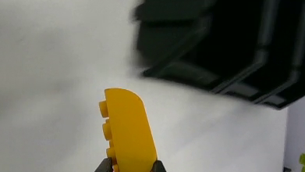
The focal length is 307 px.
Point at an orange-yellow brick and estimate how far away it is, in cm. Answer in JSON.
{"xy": [127, 122], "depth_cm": 14.6}
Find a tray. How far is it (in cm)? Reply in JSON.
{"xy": [232, 26], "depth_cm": 33.3}
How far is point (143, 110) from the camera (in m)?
0.150
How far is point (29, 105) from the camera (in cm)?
22.1
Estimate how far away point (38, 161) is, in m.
0.235
